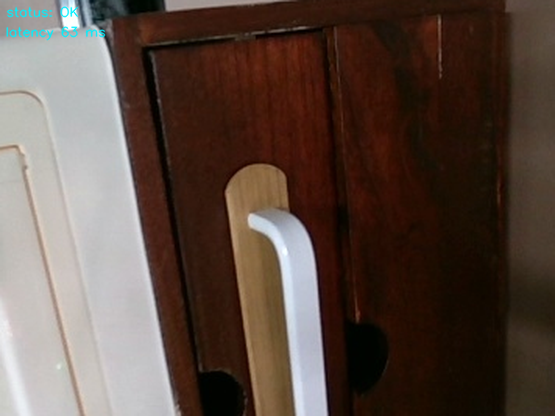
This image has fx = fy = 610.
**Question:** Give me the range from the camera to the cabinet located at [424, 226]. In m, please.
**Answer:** It's 0.313 metres away.

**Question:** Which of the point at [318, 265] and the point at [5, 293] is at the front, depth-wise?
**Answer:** I'd say the point at [5, 293].

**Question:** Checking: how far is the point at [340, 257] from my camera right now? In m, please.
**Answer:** Roughly 0.291 metres from the viewpoint.

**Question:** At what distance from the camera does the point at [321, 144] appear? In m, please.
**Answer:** About 0.276 metres.

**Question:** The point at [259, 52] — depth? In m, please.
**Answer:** It's 0.255 metres away.

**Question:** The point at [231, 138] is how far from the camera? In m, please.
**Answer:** Roughly 0.256 metres from the viewpoint.

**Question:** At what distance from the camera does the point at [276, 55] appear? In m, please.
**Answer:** Looks like 0.259 metres.

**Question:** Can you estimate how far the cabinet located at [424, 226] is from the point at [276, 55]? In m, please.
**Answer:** Just about 0.118 metres.

